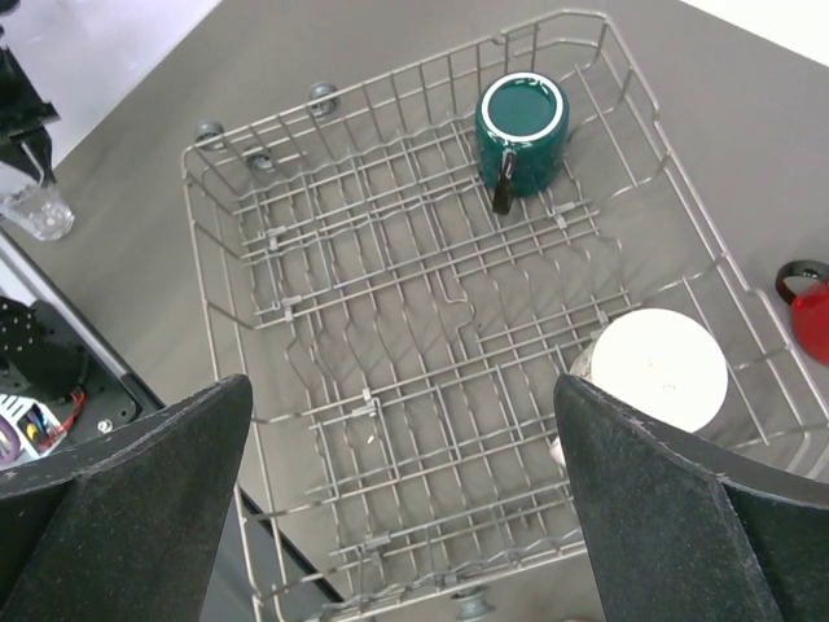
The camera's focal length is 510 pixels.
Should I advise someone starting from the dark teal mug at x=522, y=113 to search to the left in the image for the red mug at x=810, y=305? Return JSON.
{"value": "no"}

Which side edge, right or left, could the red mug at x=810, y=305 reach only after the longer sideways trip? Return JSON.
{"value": "left"}

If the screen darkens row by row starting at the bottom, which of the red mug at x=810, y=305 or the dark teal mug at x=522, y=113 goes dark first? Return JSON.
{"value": "the red mug"}

